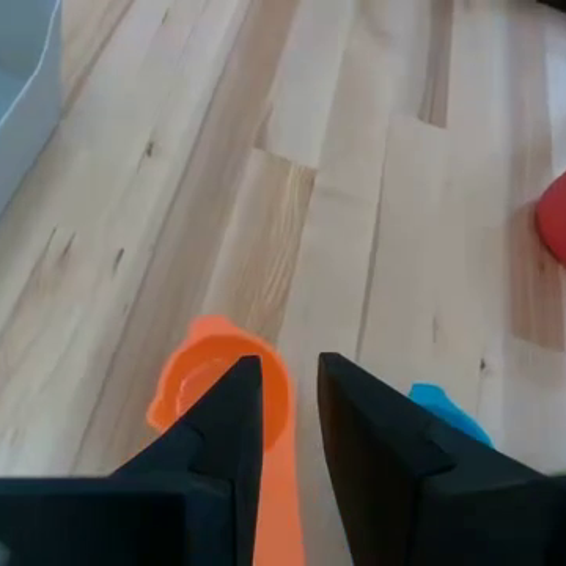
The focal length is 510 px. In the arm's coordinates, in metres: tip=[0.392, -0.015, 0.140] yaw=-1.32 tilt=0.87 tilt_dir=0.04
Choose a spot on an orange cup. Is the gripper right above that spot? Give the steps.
Orange cup: pixel (217, 343)
Spot straight below the gripper: (191, 476)
Error right in the picture ≈ 0.007 m
Error up in the picture ≈ 0.054 m
Picture right, in the arm's axes = (cos(yaw), sin(yaw)) = (cos(-1.32), sin(-1.32)) = (0.248, -0.969)
Picture up, in the arm's axes = (-sin(yaw), cos(yaw)) = (0.969, 0.248)
Move = error right × picture right + error up × picture up = 0.007 × (0.248, -0.969) + 0.054 × (0.969, 0.248) = (0.054, 0.007) m
New position = tip + move = (0.392, -0.015) + (0.054, 0.007) = (0.446, -0.008) m
Distance to move = √(0.054² + 0.007²) = 0.054 m
Lined up (within 0.02 m)? 0.054 ≥ 0.02, so no
